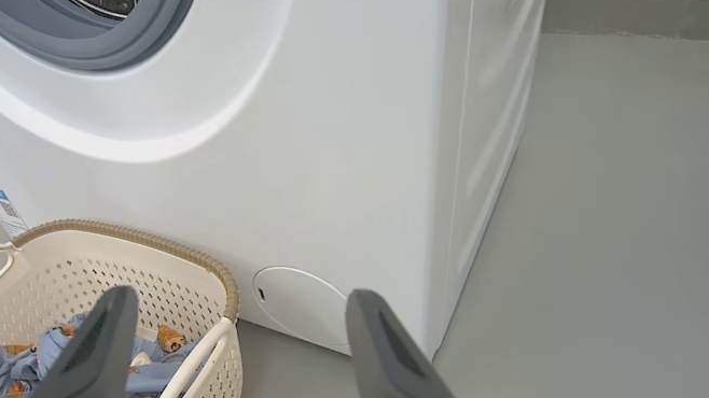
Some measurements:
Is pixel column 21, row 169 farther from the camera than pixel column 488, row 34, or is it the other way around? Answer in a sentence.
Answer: Measured from the camera, the farther of pixel column 21, row 169 and pixel column 488, row 34 is pixel column 21, row 169.
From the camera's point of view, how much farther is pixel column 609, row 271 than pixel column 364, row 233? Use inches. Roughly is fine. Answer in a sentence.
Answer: The depth gap between pixel column 364, row 233 and the farther pixel column 609, row 271 is 8 inches.
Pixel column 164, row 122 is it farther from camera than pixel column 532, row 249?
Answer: Nope.
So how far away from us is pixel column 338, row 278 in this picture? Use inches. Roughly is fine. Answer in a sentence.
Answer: Pixel column 338, row 278 lies at roughly 17 inches from the camera.
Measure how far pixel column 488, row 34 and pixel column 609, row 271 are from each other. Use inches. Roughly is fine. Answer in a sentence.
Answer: Pixel column 488, row 34 and pixel column 609, row 271 sit about 13 inches from each other.
